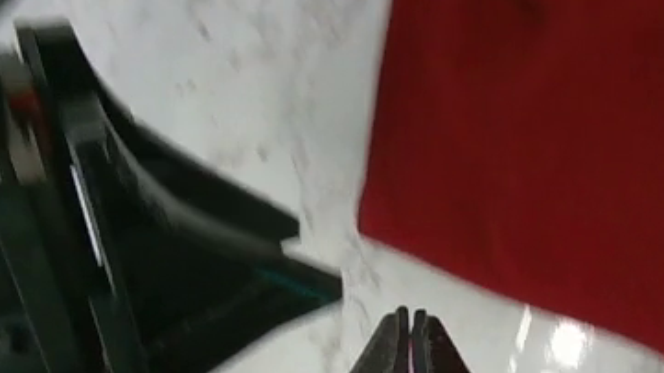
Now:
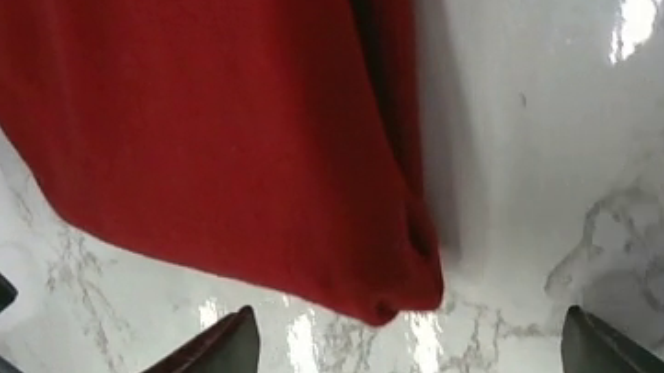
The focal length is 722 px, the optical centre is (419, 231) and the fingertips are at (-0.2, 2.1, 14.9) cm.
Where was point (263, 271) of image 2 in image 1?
[630, 322]
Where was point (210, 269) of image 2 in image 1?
[560, 310]
